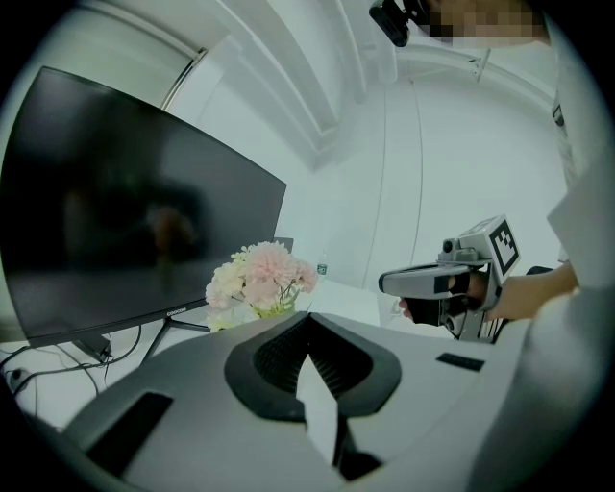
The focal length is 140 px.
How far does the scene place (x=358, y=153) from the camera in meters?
1.011

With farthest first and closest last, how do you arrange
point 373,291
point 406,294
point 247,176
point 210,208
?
point 373,291 > point 247,176 > point 210,208 > point 406,294

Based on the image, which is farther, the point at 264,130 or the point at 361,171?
the point at 361,171

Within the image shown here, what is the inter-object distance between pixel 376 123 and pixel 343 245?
3.548 feet

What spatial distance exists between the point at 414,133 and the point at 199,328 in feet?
5.493

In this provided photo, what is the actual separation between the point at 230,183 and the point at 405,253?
1059 millimetres

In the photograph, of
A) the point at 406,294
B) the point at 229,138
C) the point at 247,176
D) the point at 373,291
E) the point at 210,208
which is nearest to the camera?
the point at 406,294

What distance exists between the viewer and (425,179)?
826 millimetres

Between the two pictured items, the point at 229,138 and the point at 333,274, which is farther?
the point at 333,274

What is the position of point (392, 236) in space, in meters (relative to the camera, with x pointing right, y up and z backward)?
(0.588, 0.052, -0.931)

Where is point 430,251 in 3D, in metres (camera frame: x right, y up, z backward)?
(0.840, -0.048, -0.821)

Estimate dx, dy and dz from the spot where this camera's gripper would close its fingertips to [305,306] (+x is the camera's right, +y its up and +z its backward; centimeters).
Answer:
(-2.2, -20.8, -47.4)

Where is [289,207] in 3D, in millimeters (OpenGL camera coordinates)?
(-118, 235, -892)

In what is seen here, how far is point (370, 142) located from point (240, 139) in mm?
1004

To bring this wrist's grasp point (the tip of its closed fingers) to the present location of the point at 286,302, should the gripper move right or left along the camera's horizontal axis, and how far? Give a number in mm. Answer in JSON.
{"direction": "left", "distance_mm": 33}

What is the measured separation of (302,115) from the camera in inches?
30.13

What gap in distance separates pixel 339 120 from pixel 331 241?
1.100 m

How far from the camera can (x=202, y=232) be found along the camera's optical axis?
24.7cm

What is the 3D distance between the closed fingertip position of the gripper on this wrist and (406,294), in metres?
0.105

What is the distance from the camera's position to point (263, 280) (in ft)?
0.489

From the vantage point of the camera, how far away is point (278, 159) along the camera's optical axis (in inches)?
27.28

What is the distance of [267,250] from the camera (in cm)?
15.4

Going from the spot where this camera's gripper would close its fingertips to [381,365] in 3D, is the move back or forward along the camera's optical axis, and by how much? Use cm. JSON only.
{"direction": "back", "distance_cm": 7.0}

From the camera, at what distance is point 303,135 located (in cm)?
84.0

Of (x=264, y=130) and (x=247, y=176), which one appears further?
(x=264, y=130)

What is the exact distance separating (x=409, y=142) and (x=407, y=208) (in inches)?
21.48

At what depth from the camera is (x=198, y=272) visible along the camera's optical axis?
258mm
